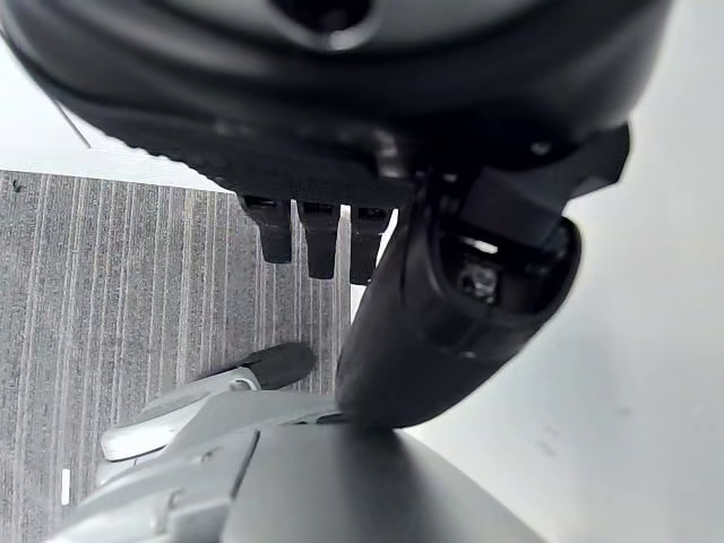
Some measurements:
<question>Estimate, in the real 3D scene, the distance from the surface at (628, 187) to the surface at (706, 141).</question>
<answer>1 inch</answer>
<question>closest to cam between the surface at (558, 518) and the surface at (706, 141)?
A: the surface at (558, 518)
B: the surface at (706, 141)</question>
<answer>B</answer>
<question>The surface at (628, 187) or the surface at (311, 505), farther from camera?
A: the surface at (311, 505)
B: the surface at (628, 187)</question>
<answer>B</answer>
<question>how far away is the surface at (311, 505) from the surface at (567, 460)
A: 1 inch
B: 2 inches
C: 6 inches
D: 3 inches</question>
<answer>C</answer>
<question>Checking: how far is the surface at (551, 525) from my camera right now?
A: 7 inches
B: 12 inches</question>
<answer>A</answer>
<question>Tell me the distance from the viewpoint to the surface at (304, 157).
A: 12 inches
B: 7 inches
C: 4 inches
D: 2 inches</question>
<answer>D</answer>
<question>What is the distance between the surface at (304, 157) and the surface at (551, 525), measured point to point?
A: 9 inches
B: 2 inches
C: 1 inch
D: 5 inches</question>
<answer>A</answer>
